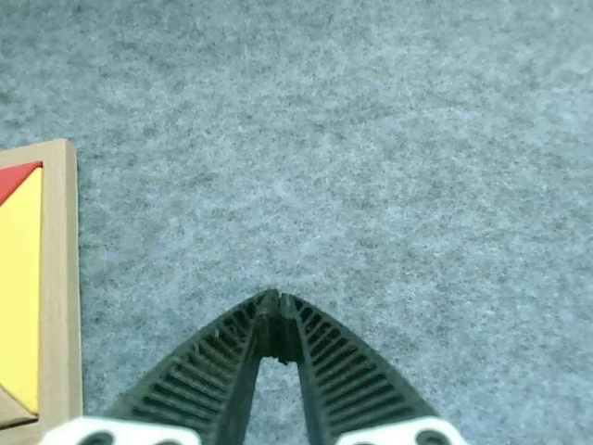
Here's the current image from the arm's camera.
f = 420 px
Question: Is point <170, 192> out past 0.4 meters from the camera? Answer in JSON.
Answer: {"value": false}

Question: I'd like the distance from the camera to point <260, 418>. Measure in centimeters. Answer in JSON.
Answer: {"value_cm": 14.1}

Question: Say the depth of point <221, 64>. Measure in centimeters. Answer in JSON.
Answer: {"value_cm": 19.7}

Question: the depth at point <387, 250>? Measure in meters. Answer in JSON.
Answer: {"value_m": 0.160}

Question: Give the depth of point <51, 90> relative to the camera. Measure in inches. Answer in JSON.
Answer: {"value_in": 7.8}

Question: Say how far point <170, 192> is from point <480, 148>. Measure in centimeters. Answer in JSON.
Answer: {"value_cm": 13.0}

